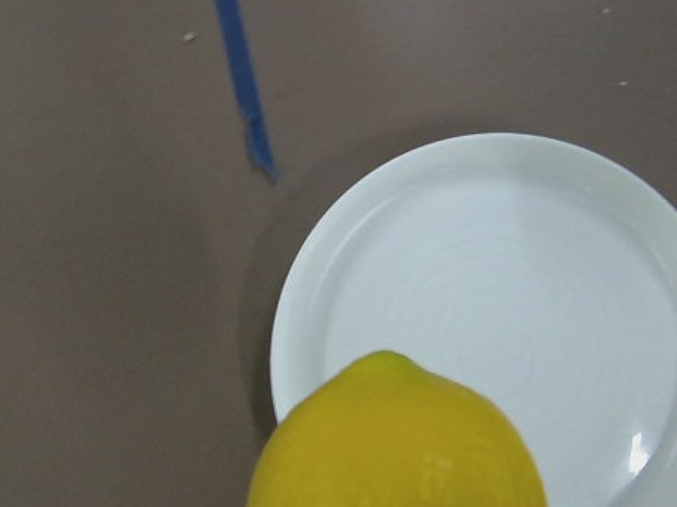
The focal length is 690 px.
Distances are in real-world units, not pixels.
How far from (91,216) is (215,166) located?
0.056m

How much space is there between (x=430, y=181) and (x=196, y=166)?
10.0 centimetres

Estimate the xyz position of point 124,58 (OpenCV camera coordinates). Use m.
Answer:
(-0.092, -0.084, 0.296)

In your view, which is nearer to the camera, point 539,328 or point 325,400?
point 325,400

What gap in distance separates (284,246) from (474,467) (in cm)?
16.7

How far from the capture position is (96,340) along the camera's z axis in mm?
290

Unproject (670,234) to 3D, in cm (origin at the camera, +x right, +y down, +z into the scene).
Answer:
(13.7, -0.8, 28.6)

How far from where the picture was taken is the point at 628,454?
0.286 metres

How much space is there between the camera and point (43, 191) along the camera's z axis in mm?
292

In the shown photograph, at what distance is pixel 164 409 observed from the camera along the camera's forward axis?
0.289 m

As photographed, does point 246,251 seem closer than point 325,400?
No

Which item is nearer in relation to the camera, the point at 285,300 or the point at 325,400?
the point at 325,400

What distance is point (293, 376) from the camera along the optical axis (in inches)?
11.19

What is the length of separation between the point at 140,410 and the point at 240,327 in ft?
0.173

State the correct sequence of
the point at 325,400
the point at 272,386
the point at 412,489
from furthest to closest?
1. the point at 272,386
2. the point at 325,400
3. the point at 412,489

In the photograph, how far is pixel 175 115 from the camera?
296 millimetres

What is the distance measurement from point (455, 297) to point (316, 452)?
0.161 meters

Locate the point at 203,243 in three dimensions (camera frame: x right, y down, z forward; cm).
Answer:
(-5.7, -0.4, 29.4)

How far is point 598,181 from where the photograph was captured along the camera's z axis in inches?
11.28

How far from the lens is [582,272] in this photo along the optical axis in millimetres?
294

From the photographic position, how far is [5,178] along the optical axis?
29.1 cm

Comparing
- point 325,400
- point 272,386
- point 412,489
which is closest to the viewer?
point 412,489

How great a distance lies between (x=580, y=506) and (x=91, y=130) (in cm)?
25.5
